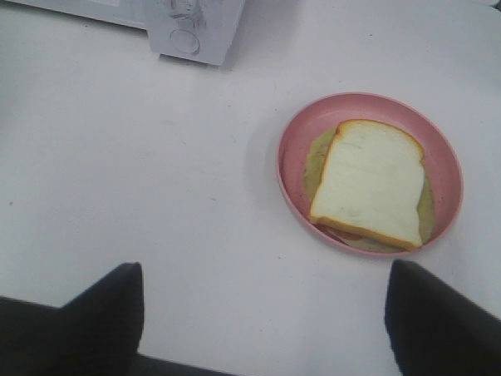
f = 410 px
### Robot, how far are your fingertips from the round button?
around 44.0 cm

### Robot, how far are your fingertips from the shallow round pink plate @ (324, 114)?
around 41.2 cm

